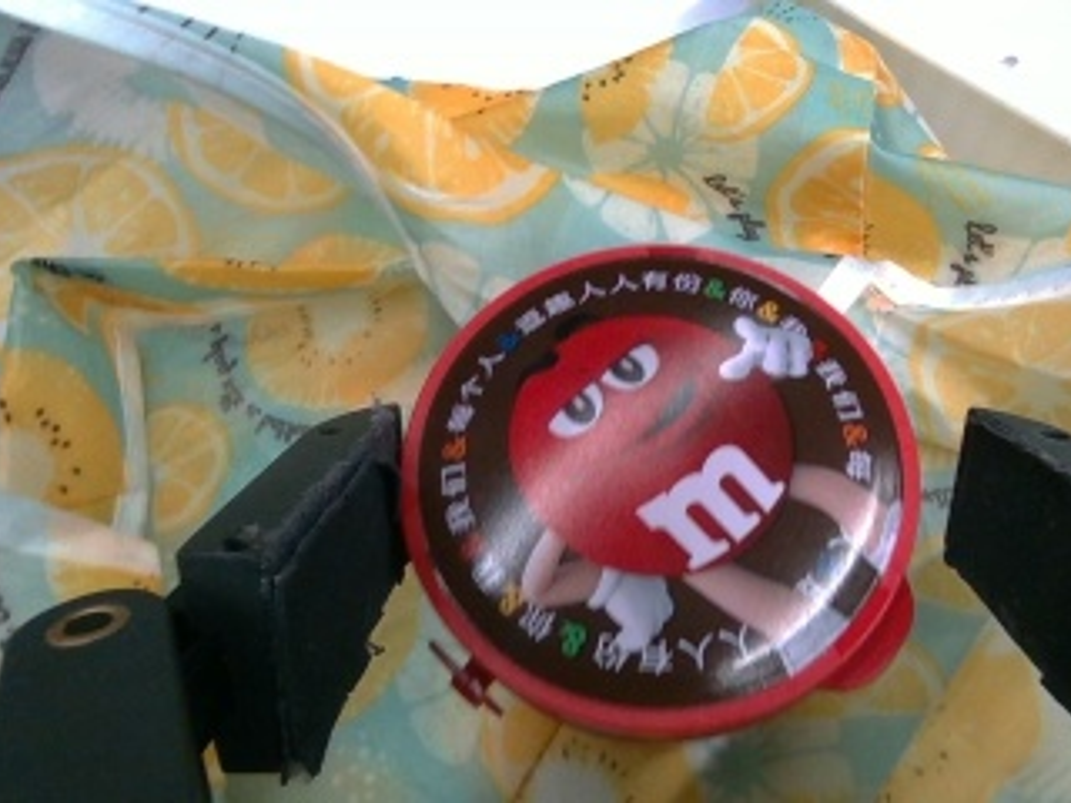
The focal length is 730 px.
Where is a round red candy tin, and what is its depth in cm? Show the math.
Location: (661, 493)
Edges: (406, 491), (918, 491)
Size in the image = 918 - 406 = 512 px
Physical size ≈ 5.9 cm
Depth = focal length · physical size / size in the image = 730 · 5.9 / 512 = 8.4 cm
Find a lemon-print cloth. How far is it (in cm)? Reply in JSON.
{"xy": [219, 222], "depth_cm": 18.1}
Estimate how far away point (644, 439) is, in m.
0.090
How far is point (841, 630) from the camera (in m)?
0.081
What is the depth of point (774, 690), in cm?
7.8
